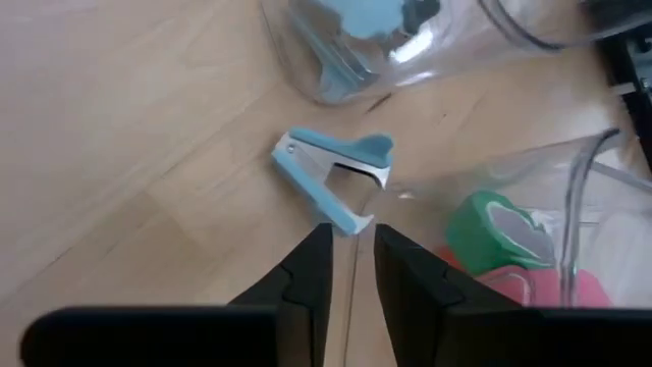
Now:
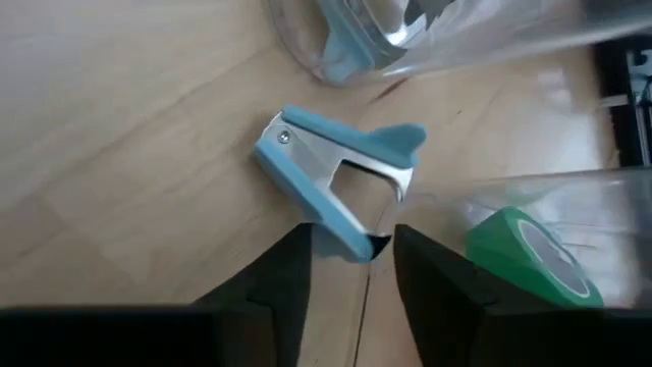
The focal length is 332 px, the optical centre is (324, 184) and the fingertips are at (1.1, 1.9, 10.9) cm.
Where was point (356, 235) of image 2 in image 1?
[345, 217]
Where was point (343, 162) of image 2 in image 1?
[335, 164]
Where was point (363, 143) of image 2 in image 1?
[349, 150]
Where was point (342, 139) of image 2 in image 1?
[333, 147]
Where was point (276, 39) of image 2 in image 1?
[284, 77]
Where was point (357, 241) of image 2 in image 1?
[346, 222]
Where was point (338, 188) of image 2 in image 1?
[332, 182]
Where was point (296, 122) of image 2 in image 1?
[299, 138]
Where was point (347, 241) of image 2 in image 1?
[339, 222]
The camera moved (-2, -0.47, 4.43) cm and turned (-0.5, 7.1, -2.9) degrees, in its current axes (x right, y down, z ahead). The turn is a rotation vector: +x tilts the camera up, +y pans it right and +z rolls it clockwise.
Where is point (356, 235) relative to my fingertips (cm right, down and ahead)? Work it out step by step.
Match in image 1: (345, 217)
Lens distortion: small
Corrected for the turn = (345, 217) rotated by (0.5, -7.1, 2.9) degrees = (302, 214)
Parallax in x = 302 − 356 = -54 px
Pixels from centre = 302 − 324 = -22 px
Depth = (focal length × move right − pixels from centre × move ahead) / parallax = (332 × (-2) − (-22) × 4.43) / (-54) = (-664 − (-97.46)) / (-54) = -566.54 / (-54) = 10.5 cm
Right of the camera = (x − centre x) × depth / focal length = (356 − 324) × 10.5 / 332 = 1.0 cm
Down from the camera = (y − centre y) × depth / focal length = (235 − 184) × 10.5 / 332 = 1.6 cm
From the fingertips = (right, down, depth) − fingertips = (1.0, 1.6, 10.5) − (1.1, 1.9, 10.9) = (-0.1, -0.3, -0.4) cm
Between the fingers? yes
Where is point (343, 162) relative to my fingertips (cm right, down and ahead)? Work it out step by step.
Match in image 1: (335, 164)
Lens distortion: small
Corrected for the turn = (335, 164) rotated by (0.5, -7.1, 2.9) degrees = (295, 161)
Parallax in x = 295 − 343 = -48 px
Pixels from centre = 295 − 324 = -29 px
Depth = (focal length × move right − pixels from centre × move ahead) / parallax = (332 × (-2) − (-29) × 4.43) / (-48) = (-664 − (-128.47)) / (-48) = -535.53 / (-48) = 11.2 cm
Right of the camera = (x − centre x) × depth / focal length = (343 − 324) × 11.2 / 332 = 0.6 cm
Down from the camera = (y − centre y) × depth / focal length = (162 − 184) × 11.2 / 332 = -0.7 cm
From the fingertips = (right, down, depth) − fingertips = (0.6, -0.7, 11.2) − (1.1, 1.9, 10.9) = (-0.5, -2.6, 0.3) cm
Between the fingers? no
